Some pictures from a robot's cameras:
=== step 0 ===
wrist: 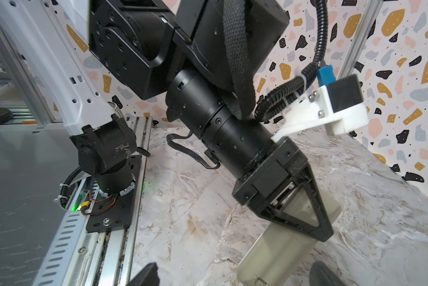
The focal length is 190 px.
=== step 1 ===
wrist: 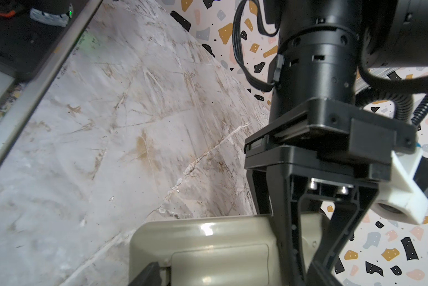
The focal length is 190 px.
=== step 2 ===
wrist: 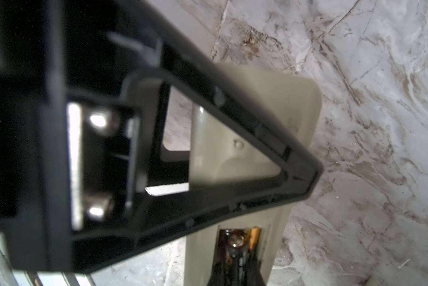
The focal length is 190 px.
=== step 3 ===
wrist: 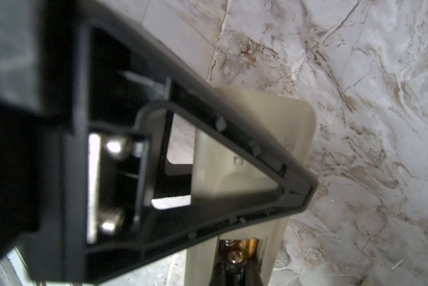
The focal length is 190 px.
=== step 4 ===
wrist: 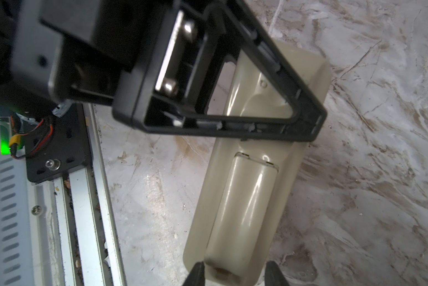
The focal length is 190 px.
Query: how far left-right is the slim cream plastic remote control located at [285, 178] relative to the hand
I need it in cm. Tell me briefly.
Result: 2.9 centimetres to the right, more or less.
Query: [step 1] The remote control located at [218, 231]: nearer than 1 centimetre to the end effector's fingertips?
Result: no
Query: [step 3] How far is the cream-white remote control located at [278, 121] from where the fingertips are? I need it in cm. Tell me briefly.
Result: About 7.2 centimetres straight-line.
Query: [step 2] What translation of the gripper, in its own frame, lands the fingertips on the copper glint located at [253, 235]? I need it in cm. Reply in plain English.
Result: To get to the copper glint located at [253, 235]: 1.0 centimetres to the right, 2.2 centimetres up and 0.1 centimetres forward.
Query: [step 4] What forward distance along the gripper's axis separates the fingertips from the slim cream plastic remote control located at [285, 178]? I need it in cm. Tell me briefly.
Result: Estimated 2.5 centimetres.
